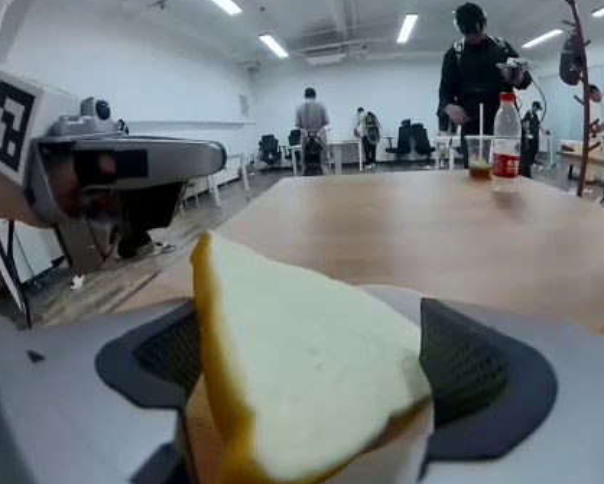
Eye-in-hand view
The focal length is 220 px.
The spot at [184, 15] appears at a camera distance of 216.2cm.
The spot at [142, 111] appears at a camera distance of 245.2cm.
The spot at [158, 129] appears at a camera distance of 284.2cm.
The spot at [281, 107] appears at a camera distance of 535.6cm.
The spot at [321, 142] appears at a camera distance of 298.6cm.
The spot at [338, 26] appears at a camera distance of 318.6cm.
